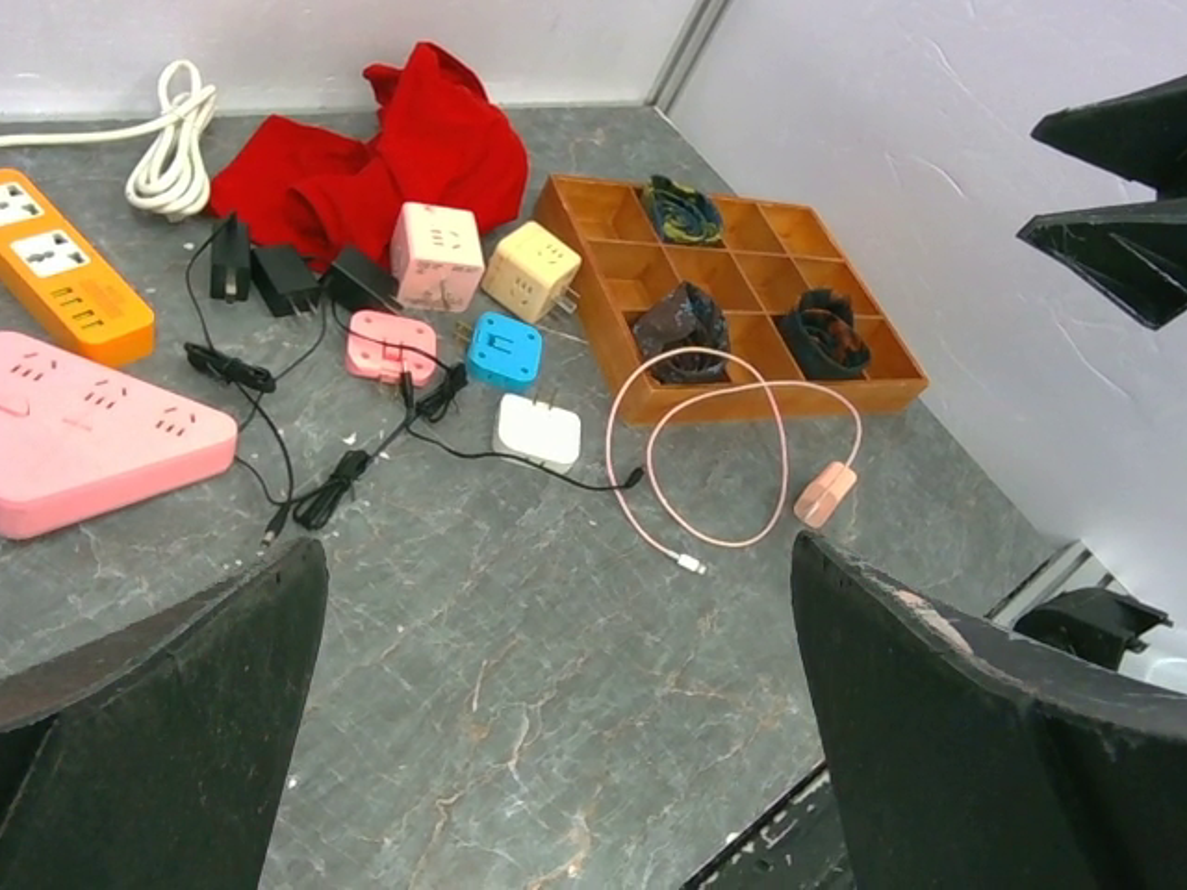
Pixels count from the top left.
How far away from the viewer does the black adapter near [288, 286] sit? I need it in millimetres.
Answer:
579 mm.
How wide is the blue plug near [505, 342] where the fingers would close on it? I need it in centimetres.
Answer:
5.6 cm.
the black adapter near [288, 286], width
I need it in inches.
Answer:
1.7 in.
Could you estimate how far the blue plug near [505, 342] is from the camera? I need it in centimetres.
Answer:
64.5 cm.
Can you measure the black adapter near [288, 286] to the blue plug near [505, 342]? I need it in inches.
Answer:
6.7 in.
